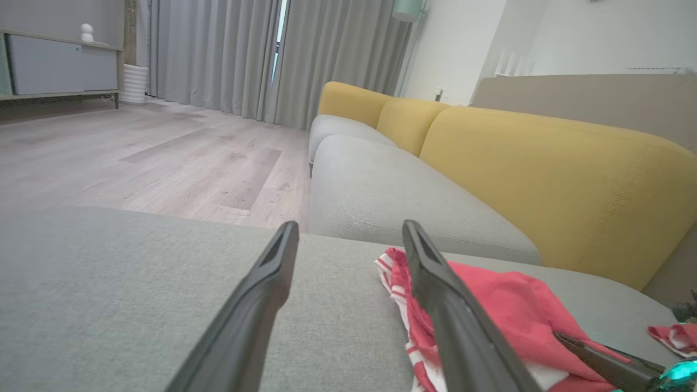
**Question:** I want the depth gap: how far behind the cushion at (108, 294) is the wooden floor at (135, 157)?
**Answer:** 1.2 m

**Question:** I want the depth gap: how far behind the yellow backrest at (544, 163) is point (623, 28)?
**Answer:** 0.3 m

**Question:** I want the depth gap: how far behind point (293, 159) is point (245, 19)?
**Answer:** 0.8 m

